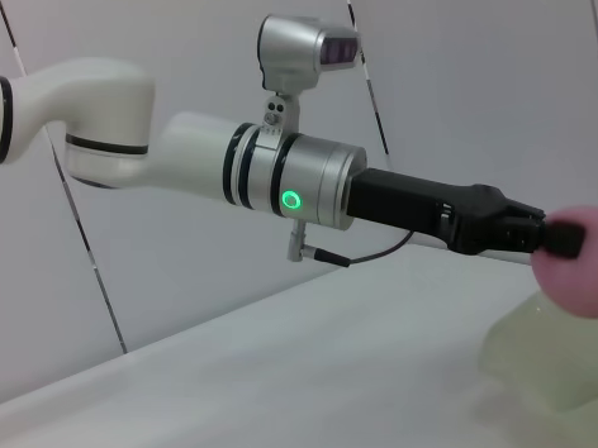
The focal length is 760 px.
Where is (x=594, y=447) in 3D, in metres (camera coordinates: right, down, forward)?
(0.179, 0.136, 0.461)

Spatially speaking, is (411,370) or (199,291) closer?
(411,370)

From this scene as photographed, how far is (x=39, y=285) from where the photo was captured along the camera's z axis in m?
0.896

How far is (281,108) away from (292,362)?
1.021 ft

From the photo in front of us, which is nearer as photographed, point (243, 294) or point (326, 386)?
point (326, 386)

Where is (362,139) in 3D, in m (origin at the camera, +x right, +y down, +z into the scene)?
(0.085, -0.112, 1.018)

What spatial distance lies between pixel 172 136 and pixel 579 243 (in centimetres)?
26.9

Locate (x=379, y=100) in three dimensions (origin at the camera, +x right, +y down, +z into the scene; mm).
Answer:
(105, -161, 1003)

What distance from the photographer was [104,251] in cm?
91.7

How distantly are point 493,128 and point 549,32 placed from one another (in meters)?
0.140

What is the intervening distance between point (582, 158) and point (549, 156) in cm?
4.3

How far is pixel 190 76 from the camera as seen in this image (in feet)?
3.036

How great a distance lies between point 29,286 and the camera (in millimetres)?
892

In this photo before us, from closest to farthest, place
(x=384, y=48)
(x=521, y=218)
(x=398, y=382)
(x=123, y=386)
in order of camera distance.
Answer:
(x=521, y=218) < (x=398, y=382) < (x=123, y=386) < (x=384, y=48)

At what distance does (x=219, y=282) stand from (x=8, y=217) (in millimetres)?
258

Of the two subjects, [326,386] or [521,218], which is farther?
[326,386]

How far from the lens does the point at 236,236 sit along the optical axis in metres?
0.972

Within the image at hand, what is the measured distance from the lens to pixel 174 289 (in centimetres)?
95.4

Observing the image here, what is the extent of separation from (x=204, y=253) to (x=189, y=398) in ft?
0.886

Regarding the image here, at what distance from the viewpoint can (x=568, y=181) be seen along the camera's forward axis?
732 mm

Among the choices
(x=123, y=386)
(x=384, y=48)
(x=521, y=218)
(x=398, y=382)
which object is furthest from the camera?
(x=384, y=48)

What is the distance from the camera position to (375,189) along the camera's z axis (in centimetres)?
49.0

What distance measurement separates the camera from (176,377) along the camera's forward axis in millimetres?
785
